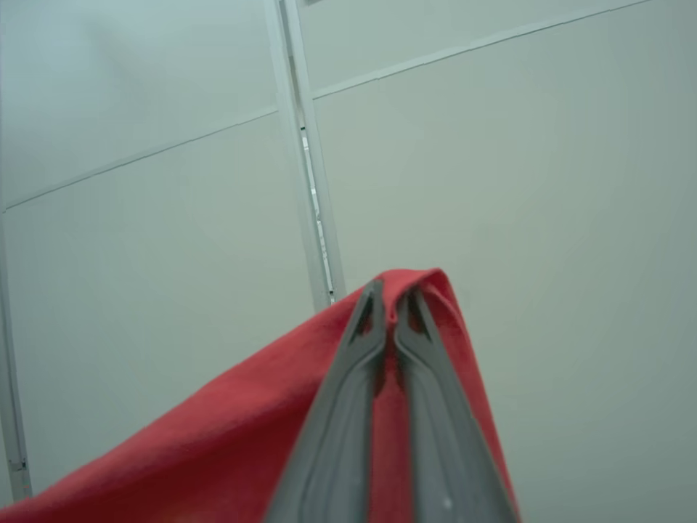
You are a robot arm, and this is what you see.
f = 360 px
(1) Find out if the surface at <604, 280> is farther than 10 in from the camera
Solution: Yes.
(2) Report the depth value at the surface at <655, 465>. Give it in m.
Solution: Estimated at 0.578 m.
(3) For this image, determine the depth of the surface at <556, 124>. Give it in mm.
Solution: The surface at <556, 124> sits about 673 mm away.
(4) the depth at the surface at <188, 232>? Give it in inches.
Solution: I'd say 36.0 in.
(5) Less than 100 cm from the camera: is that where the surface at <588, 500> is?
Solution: Yes.
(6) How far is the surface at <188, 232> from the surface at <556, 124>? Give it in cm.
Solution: ~86.3 cm
